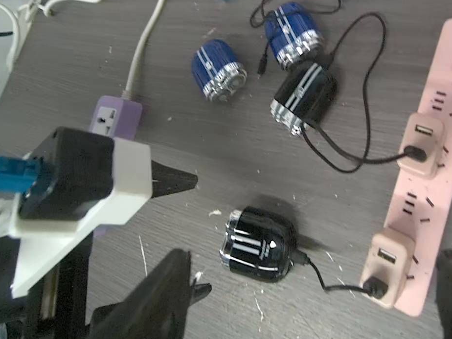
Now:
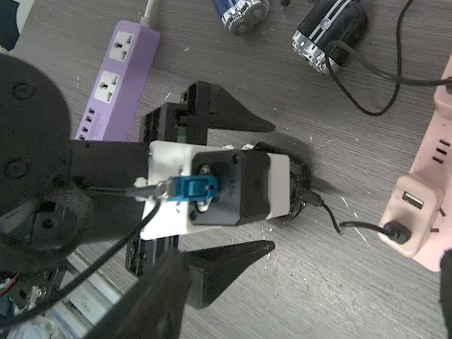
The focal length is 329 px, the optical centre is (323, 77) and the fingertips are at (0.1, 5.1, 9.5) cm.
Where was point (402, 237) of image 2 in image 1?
[379, 292]
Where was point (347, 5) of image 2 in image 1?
[317, 74]
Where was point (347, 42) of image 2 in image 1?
[319, 107]
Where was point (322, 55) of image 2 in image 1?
[298, 120]
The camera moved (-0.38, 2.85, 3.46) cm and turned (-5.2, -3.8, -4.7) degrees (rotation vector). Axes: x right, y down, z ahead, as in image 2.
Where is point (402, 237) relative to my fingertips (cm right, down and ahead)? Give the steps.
Match in image 1: (379, 292)
Lens distortion: small, but non-square pixels can throw off triangulation
Estimated depth ≈ 18.3 cm
Right of the camera ≈ 4.4 cm
Down from the camera ≈ 8.3 cm
From the fingertips = (right, down, depth) - fingertips = (4.4, 8.3, 18.3) - (0.1, 5.1, 9.5) = (4.3, 3.2, 8.8) cm
Is that point where the fingertips would close? no
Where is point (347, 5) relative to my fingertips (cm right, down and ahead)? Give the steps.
Match in image 1: (317, 74)
Lens distortion: small, but non-square pixels can throw off triangulation
Estimated depth ≈ 30.0 cm
Right of the camera ≈ 2.2 cm
Down from the camera ≈ -6.1 cm
From the fingertips = (right, down, depth) - fingertips = (2.2, -6.1, 30.0) - (0.1, 5.1, 9.5) = (2.1, -11.2, 20.5) cm
Is that point where the fingertips would close? no
